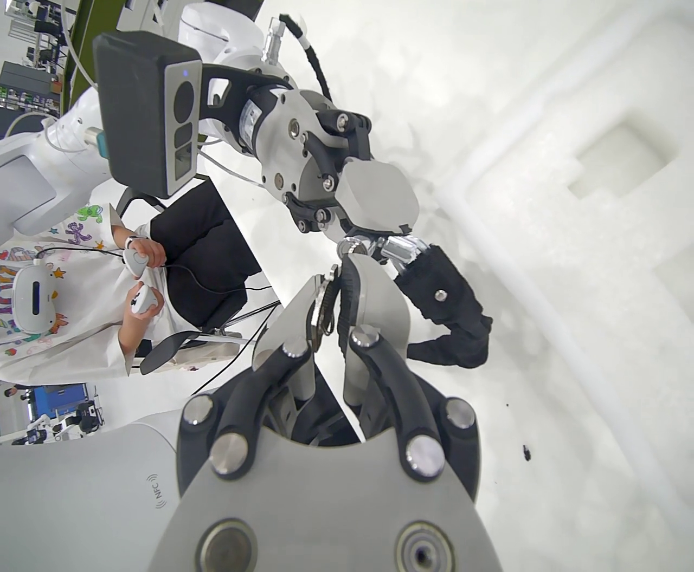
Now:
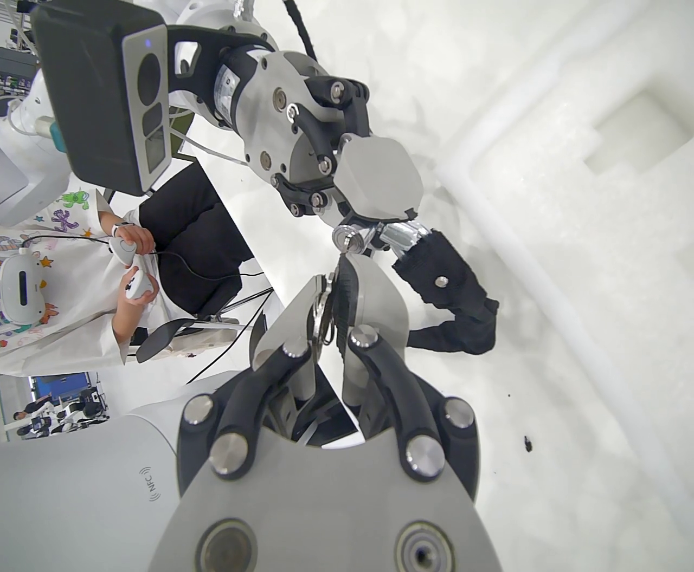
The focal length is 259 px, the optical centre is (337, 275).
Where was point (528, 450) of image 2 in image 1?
[527, 459]
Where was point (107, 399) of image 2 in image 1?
[104, 413]
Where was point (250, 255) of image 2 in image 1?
[258, 270]
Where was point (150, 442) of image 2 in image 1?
[158, 451]
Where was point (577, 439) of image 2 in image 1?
[573, 448]
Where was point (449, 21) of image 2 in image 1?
[447, 61]
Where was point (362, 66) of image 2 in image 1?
[367, 100]
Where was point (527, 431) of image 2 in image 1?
[525, 440]
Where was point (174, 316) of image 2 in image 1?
[179, 328]
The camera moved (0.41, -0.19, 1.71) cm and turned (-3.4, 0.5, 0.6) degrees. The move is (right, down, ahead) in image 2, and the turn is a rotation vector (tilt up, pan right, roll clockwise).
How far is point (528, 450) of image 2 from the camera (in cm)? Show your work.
Same point in image 1: (527, 459)
Lens distortion: too large to triangulate
Estimated depth ≈ 21.7 cm
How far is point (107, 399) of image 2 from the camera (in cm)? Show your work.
Same point in image 1: (104, 413)
Lens distortion: too large to triangulate
Estimated depth ≈ 353.5 cm
